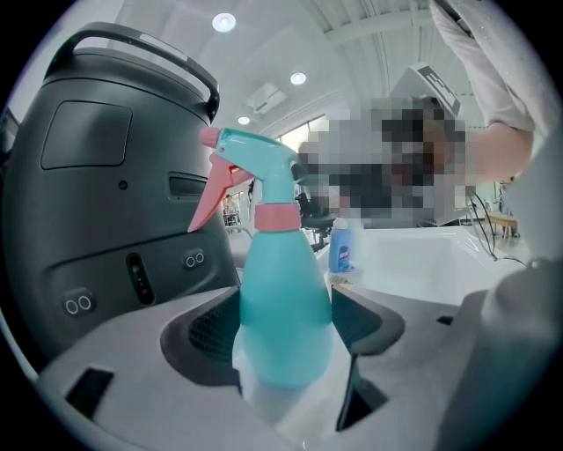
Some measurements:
### From the teal spray bottle at pixel (284, 299), how far is the surface at (193, 156)? Roughly is fine.
14 inches

### From the camera, how far is the surface at (276, 226)? Roughly is fine.
3 inches

### If you measured straight from the surface at (170, 246) to the surface at (337, 272) with a ruler, what would you get? Roughly is fine.
13 inches

### How much more distant than the teal spray bottle at pixel (284, 299) is the surface at (337, 272)? Roughly is fine.
7 inches

### Give me the difference in range between the surface at (207, 120) and the surface at (193, 156), the first being farther. Roughly is fine.
2 inches

